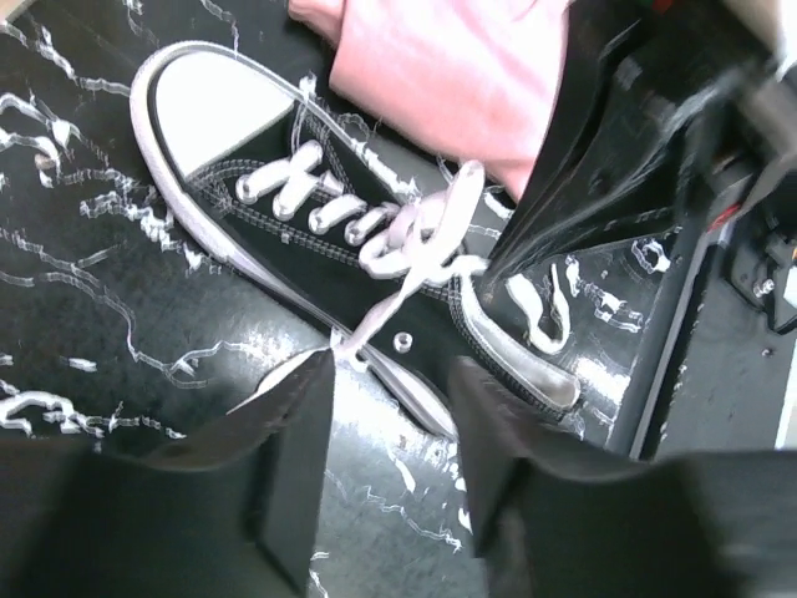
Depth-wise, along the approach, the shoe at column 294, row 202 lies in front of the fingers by 86mm.
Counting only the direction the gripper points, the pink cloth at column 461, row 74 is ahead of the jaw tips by 209mm.
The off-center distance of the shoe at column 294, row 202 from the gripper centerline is 44mm left.
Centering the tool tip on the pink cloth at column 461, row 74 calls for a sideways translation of 37mm right.
